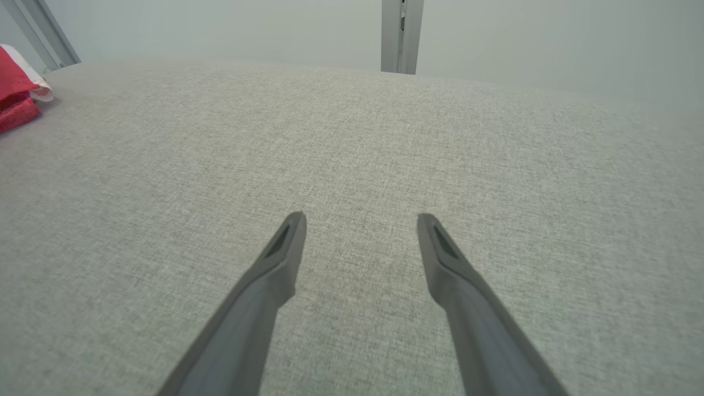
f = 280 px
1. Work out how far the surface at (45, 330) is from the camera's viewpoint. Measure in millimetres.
Its depth is about 119 mm.
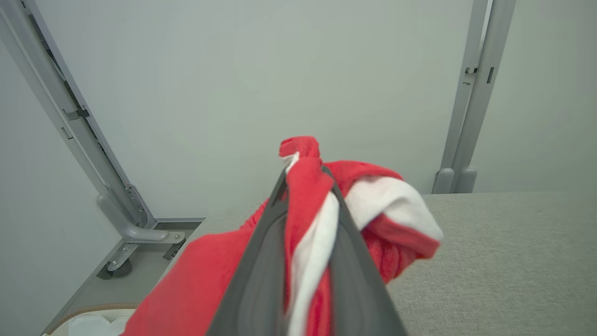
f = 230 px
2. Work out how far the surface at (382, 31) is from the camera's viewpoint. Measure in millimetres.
Its depth is about 459 mm.
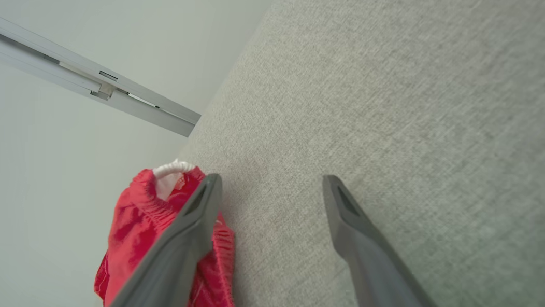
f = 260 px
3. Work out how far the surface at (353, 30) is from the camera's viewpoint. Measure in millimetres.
Its depth is about 150 mm.
